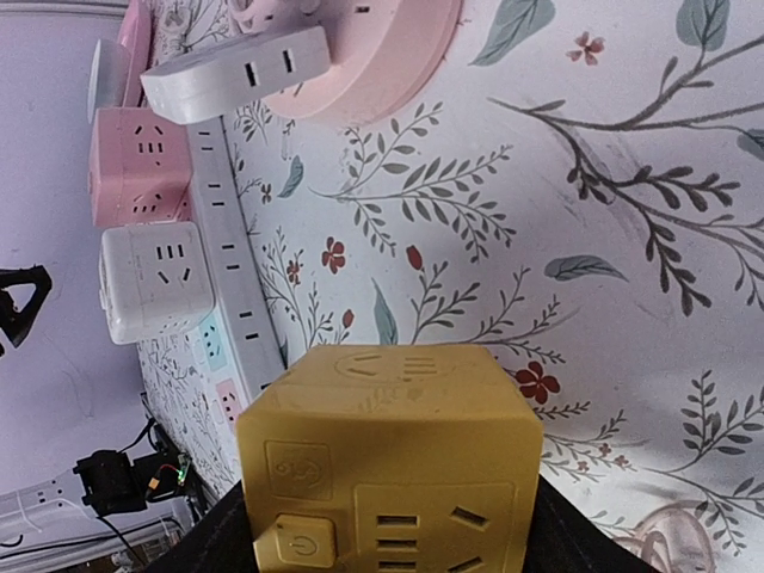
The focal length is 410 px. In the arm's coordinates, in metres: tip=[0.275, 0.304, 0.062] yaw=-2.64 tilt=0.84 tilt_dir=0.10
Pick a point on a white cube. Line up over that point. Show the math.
White cube: pixel (155, 275)
Going straight down, the gripper lands at: (389, 492)
Error right in the picture ≈ -0.161 m
Error up in the picture ≈ 0.045 m
Picture right, in the arm's axes = (cos(yaw), sin(yaw)) = (cos(-2.64), sin(-2.64)) = (-0.877, -0.481)
Picture up, in the arm's axes = (-sin(yaw), cos(yaw)) = (0.481, -0.877)
Move = error right × picture right + error up × picture up = -0.161 × (-0.877, -0.481) + 0.045 × (0.481, -0.877) = (0.163, 0.038) m
Goal = tip + move = (0.275, 0.304) + (0.163, 0.038) = (0.438, 0.342) m
Length of the move = √(0.163² + 0.038²) = 0.167 m
Lined up before moving (within 0.02 m)? 0.167 ≥ 0.02, so no
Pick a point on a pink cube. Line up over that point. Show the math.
Pink cube: pixel (139, 149)
Going straight down, the gripper lands at: (389, 492)
Error right in the picture ≈ -0.195 m
Error up in the picture ≈ 0.119 m
Picture right, in the arm's axes = (cos(yaw), sin(yaw)) = (cos(-2.64), sin(-2.64)) = (-0.877, -0.481)
Picture up, in the arm's axes = (-sin(yaw), cos(yaw)) = (0.481, -0.877)
Move = error right × picture right + error up × picture up = -0.195 × (-0.877, -0.481) + 0.119 × (0.481, -0.877) = (0.228, -0.011) m
Goal = tip + move = (0.275, 0.304) + (0.228, -0.011) = (0.503, 0.293) m
Length of the move = √(0.228² + (-0.011)²) = 0.228 m
Lined up before moving (within 0.02 m)? 0.228 ≥ 0.02, so no
